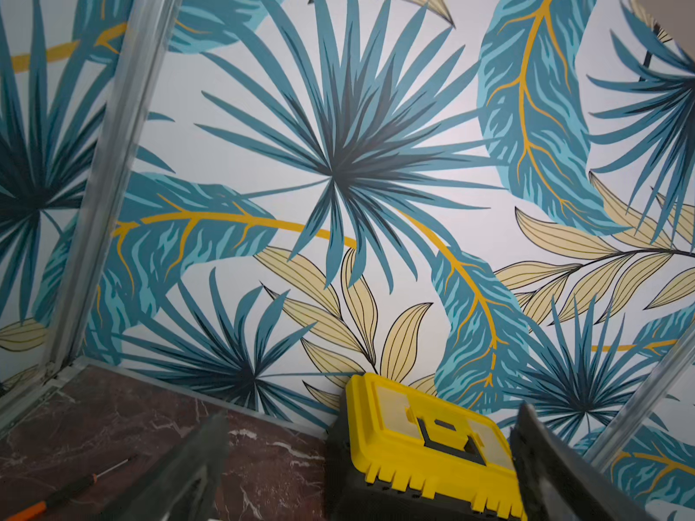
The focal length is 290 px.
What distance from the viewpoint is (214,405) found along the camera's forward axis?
57.3 cm

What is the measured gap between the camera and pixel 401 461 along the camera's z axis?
17.06 inches

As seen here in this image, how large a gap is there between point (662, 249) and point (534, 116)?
424 millimetres

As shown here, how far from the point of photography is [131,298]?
0.54 m

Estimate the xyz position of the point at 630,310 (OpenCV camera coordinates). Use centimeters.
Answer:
(65.2, 10.8, 62.6)

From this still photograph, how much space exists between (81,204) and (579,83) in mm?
826

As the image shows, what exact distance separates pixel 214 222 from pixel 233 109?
17.1 cm

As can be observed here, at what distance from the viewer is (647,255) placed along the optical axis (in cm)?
58.6

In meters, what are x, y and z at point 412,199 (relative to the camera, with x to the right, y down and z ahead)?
(0.118, -0.102, 0.521)

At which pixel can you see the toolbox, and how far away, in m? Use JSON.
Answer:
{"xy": [424, 447], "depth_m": 0.453}

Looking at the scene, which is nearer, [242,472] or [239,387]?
[242,472]

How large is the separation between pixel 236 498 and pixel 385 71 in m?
0.66

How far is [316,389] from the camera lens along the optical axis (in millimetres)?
622

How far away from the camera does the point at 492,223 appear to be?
545 millimetres

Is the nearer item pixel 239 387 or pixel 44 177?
pixel 44 177

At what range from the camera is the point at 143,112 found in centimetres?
44.6

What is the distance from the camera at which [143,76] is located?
0.42 meters

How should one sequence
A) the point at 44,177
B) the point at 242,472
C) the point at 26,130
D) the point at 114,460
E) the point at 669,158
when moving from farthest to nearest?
the point at 669,158 → the point at 242,472 → the point at 114,460 → the point at 44,177 → the point at 26,130
